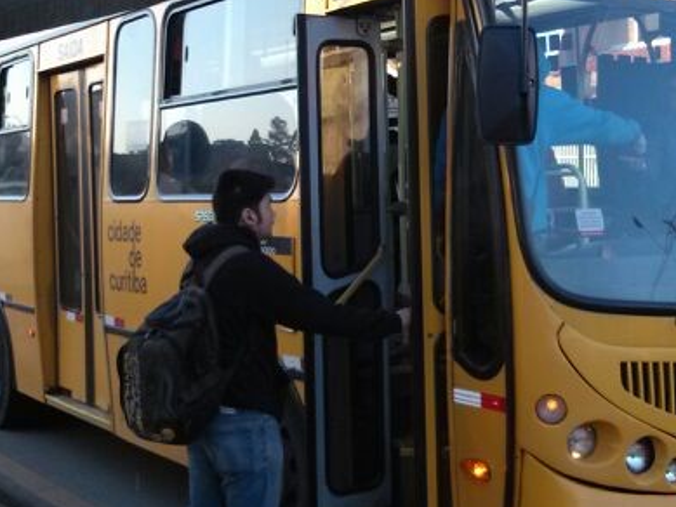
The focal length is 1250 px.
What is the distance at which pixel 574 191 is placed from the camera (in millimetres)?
4347

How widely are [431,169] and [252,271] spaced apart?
0.79m

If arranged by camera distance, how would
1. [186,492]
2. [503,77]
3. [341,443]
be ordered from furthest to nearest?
[186,492] > [341,443] > [503,77]

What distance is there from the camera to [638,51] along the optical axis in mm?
4553

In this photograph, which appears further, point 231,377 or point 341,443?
point 341,443

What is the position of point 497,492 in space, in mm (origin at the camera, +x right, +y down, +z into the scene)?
(549, 819, 4292)

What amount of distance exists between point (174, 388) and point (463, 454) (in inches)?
41.3

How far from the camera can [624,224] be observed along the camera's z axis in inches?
172

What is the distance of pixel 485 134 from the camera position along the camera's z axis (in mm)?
4036

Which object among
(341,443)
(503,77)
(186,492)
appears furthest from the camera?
(186,492)

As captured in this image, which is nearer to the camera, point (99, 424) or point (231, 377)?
point (231, 377)

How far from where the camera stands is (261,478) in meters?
4.48

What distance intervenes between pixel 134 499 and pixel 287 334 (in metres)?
2.38

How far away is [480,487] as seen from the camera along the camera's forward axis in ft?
14.4

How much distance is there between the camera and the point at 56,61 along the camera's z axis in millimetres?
8302

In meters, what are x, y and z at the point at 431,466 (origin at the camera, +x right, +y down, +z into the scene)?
(0.34, 0.78, 4.59)

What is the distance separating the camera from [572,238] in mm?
4300

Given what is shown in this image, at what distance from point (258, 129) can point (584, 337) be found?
2.27 metres

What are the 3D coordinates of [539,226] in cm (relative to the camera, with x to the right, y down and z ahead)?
(69, -9, 426)

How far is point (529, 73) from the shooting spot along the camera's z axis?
4014 mm

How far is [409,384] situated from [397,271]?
0.47 metres

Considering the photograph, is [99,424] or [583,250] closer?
[583,250]

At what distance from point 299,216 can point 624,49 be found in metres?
1.55
